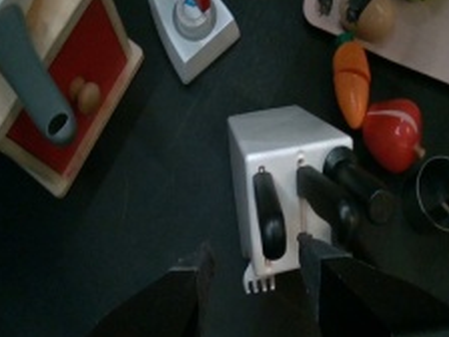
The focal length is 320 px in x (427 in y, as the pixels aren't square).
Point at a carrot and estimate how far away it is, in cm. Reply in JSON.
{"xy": [351, 75], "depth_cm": 29.9}
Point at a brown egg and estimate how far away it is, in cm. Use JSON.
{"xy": [377, 19], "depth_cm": 31.4}
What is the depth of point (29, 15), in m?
0.219
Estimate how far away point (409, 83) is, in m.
0.324
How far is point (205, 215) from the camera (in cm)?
30.1
